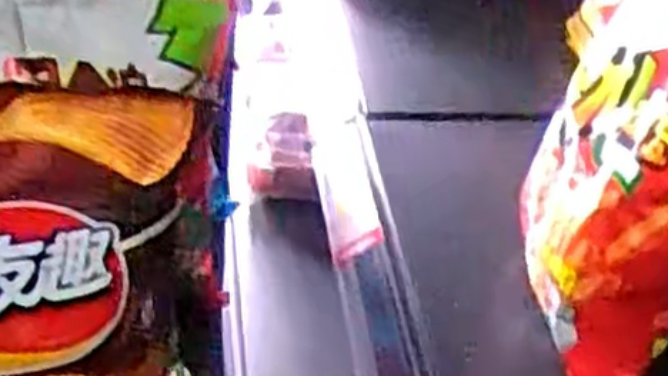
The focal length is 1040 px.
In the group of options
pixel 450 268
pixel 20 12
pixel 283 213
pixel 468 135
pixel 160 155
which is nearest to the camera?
pixel 160 155

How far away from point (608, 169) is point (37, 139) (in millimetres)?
296

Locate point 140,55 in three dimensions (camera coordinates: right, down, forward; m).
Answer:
(-0.093, -0.064, 0.502)

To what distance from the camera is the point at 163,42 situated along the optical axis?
0.500 meters

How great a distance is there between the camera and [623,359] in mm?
566

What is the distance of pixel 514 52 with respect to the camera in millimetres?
1025

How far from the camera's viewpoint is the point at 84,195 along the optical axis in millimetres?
412

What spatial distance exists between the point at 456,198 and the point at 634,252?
0.366 metres

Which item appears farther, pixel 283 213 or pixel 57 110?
pixel 283 213

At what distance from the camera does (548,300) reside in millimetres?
586

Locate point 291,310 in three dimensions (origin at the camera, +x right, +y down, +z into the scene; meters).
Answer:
(-0.053, 0.154, 1.301)

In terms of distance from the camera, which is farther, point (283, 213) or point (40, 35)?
point (283, 213)

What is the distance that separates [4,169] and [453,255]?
0.609 meters

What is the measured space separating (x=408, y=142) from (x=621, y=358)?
326mm

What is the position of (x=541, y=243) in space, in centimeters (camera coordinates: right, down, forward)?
(11.9, 3.2, 60.2)

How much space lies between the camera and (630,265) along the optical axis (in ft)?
1.763

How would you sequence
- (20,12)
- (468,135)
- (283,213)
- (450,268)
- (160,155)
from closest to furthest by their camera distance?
(160,155)
(20,12)
(468,135)
(450,268)
(283,213)

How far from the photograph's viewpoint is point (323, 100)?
1427 mm

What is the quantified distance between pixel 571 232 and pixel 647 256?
0.054 metres

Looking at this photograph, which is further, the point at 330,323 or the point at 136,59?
the point at 330,323

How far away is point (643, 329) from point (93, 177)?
305 millimetres

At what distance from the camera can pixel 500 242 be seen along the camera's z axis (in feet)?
3.024

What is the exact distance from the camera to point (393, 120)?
832 millimetres
